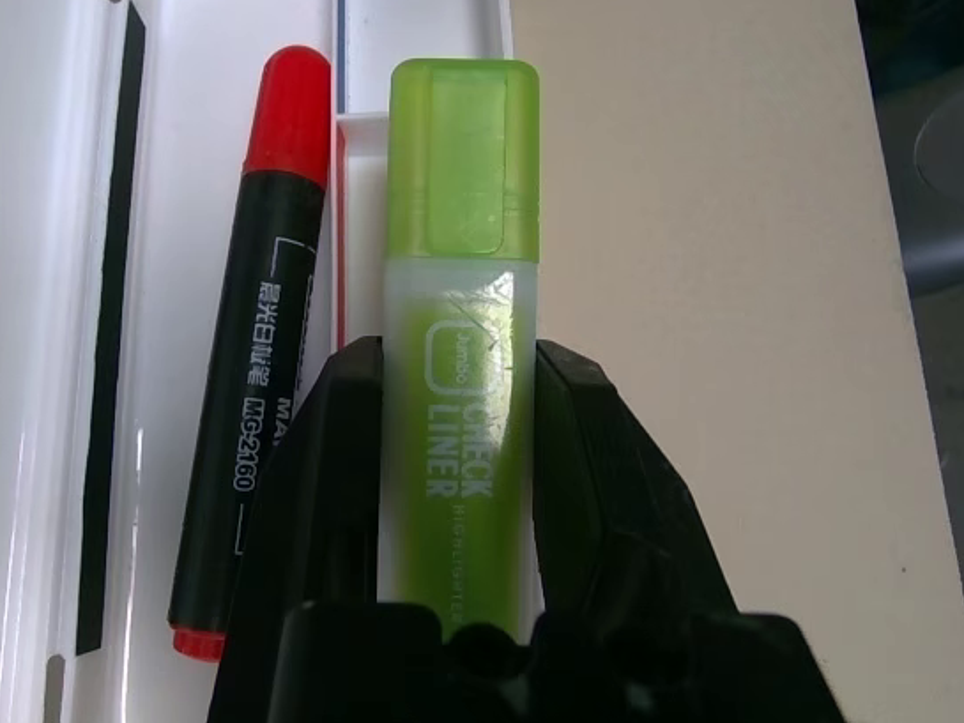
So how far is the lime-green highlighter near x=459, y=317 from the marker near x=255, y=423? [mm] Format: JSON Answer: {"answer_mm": 47}
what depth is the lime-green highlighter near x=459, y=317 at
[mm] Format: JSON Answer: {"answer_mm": 108}
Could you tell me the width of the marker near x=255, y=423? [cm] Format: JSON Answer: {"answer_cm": 1.8}
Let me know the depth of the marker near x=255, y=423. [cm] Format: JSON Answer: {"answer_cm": 13.2}
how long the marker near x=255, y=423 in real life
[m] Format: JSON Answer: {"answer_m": 0.126}
